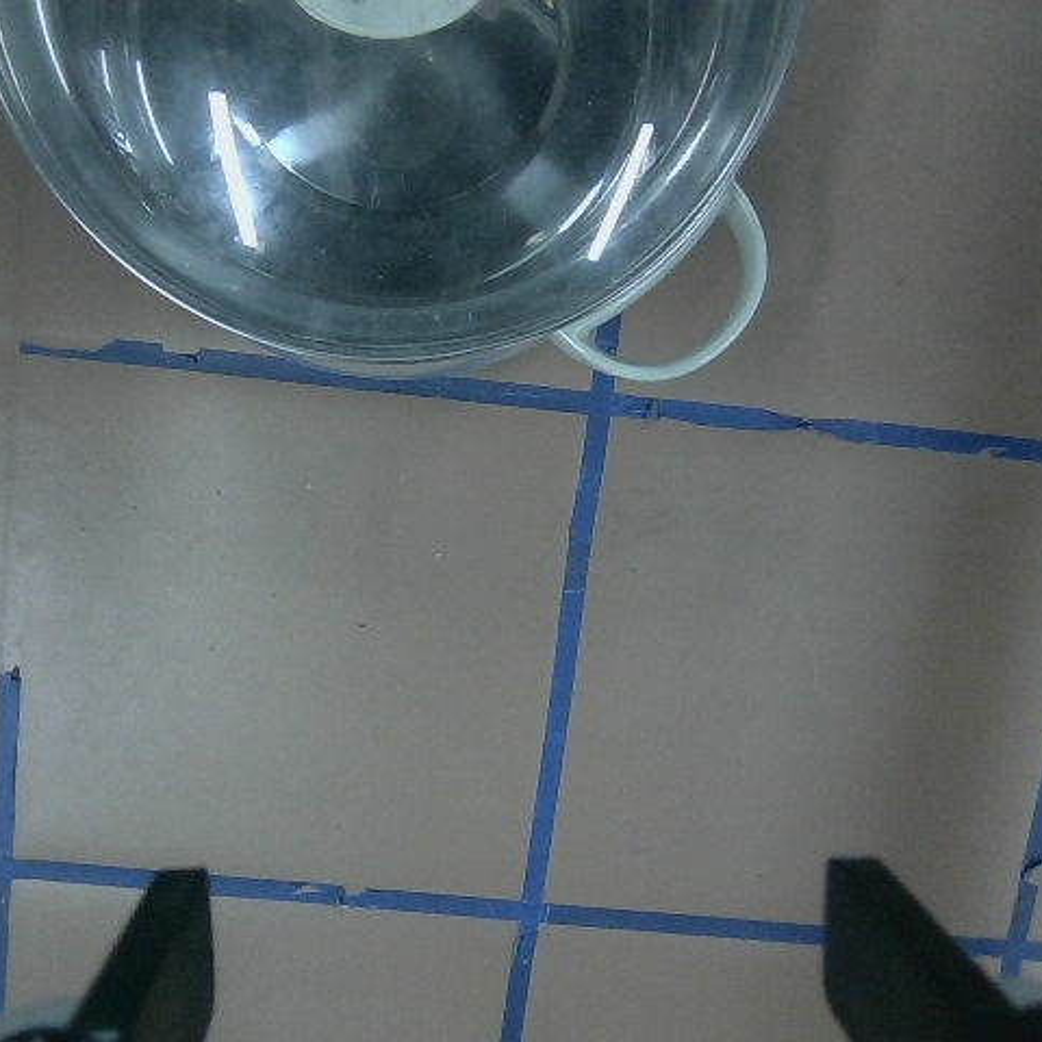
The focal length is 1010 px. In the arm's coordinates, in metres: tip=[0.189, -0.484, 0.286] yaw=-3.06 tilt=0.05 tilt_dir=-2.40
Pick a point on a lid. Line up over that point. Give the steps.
Lid: at (404, 183)
Spot straight below the gripper: (441, 598)
Gap right in the image ≈ -0.012 m
Gap up in the image ≈ 0.171 m
Image right, in the arm's axes = (cos(yaw), sin(yaw)) = (cos(-3.06), sin(-3.06)) = (-0.997, -0.082)
Image up, in the arm's axes = (-sin(yaw), cos(yaw)) = (0.082, -0.997)
Move = gap right * image right + gap up * image up = -0.012 * (-0.997, -0.082) + 0.171 * (0.082, -0.997) = (0.026, -0.170) m
Goal = tip + move = (0.189, -0.484) + (0.026, -0.170) = (0.215, -0.654) m
Length of the move = sqrt(0.026^2 + (-0.170)^2) = 0.172 m
Lined up before moving (within 0.02 m)? 0.172 >= 0.02, so no
